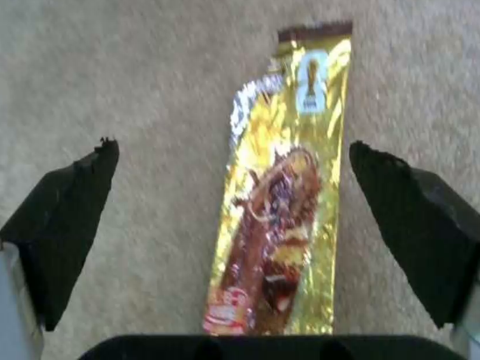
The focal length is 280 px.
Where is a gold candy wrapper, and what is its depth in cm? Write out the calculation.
Position in the image: (272, 268)
Opposite edges: (226, 174), (338, 182)
Size in pixels = sqrt((338 - 226)^2 + (182 - 174)^2) = 112 px
True size ≈ 6.9 cm
Depth = focal length * true size / size in pixels = 280 * 6.9 / 112 = 17.2 cm
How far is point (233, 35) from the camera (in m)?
0.219
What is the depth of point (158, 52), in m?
0.222
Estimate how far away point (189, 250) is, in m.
0.188
